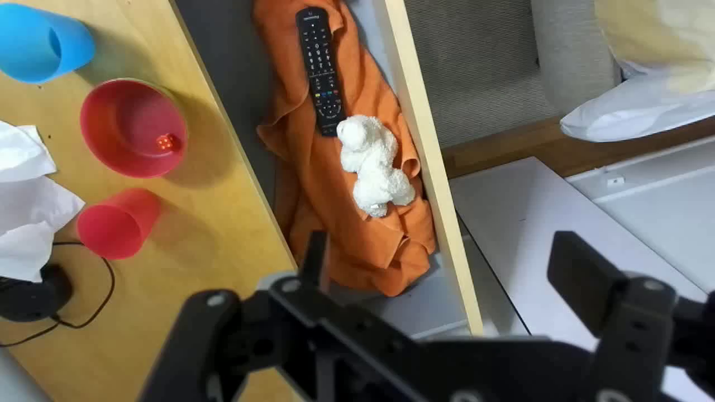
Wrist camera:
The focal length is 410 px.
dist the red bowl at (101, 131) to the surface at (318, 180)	0.369 metres
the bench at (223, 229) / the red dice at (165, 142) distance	0.148 metres
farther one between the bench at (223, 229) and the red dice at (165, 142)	the bench
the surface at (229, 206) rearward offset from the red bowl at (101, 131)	0.082 metres
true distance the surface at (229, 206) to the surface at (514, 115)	1.065 metres
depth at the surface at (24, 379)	0.700 metres
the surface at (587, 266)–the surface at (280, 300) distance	0.098 metres
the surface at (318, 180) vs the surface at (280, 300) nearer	the surface at (280, 300)
